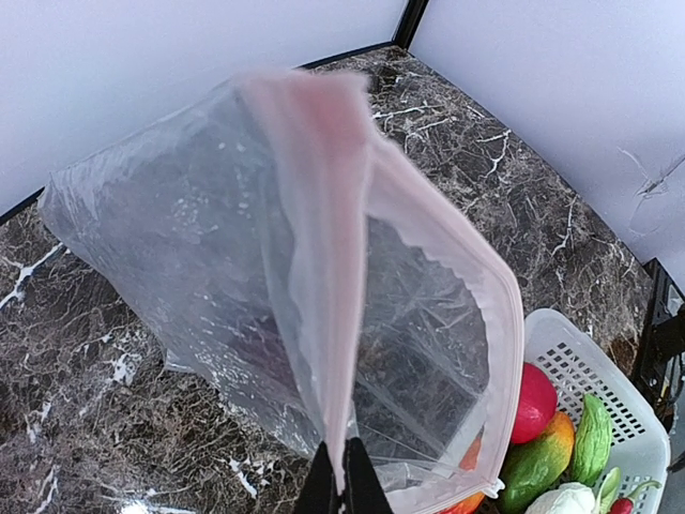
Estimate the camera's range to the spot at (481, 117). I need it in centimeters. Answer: approximately 60.0 cm
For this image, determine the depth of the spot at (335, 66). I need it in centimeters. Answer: approximately 57.3 cm
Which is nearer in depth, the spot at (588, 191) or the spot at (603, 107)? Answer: the spot at (603, 107)
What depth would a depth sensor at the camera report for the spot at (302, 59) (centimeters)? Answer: approximately 57.0 cm
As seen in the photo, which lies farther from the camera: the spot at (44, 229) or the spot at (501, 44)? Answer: the spot at (501, 44)
